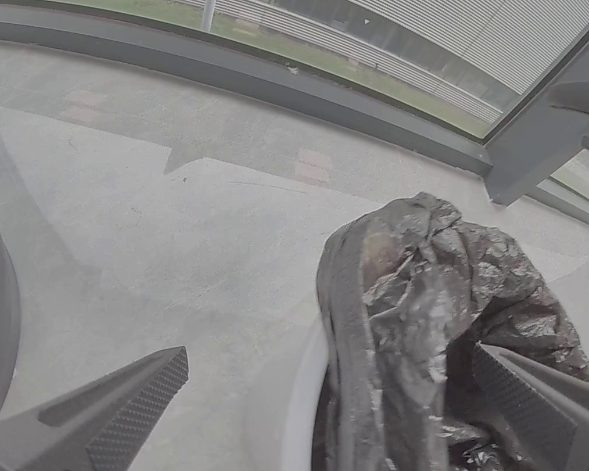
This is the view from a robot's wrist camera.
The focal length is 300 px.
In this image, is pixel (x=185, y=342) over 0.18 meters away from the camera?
Yes

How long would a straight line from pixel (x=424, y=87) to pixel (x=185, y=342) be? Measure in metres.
~0.621 meters

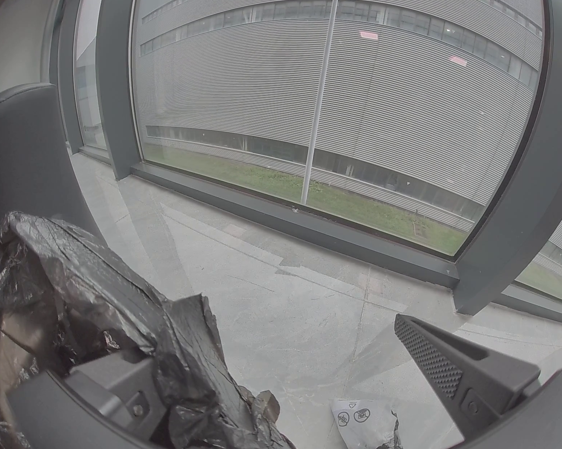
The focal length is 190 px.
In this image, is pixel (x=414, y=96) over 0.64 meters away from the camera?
No

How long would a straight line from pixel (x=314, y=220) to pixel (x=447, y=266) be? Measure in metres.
~0.407 meters

